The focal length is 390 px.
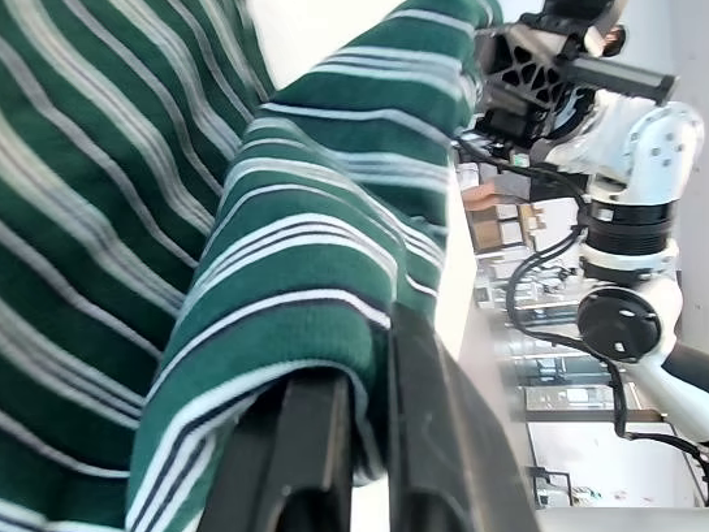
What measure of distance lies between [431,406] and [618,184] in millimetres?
288

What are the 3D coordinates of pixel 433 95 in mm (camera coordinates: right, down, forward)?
(27, -59, 137)

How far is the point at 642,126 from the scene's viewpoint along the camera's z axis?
255 millimetres

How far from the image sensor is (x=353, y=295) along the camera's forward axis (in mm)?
76

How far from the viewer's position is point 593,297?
310 millimetres

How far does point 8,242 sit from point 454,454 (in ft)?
0.425

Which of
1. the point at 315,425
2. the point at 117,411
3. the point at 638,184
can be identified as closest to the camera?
the point at 315,425

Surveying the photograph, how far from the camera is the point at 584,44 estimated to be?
19.8 centimetres

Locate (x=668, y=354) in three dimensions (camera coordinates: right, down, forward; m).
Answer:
(0.250, 0.071, 0.311)

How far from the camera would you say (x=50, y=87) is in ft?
0.417

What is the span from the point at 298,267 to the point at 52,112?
10.9 centimetres

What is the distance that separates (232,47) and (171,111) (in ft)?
0.232

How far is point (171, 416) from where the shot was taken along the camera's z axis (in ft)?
0.223

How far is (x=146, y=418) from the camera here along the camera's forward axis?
0.240 feet

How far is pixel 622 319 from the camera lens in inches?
11.86

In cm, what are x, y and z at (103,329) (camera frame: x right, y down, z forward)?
(-8.2, 2.1, 13.0)

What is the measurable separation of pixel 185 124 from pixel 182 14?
0.052m

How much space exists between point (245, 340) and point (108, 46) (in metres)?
0.140

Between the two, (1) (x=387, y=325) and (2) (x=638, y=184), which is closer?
(1) (x=387, y=325)

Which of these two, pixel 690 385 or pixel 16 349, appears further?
pixel 690 385

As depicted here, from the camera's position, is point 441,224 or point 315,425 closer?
point 315,425

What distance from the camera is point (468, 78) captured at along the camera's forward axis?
0.143m

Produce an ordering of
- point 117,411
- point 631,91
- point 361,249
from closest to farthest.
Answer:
point 361,249 < point 117,411 < point 631,91
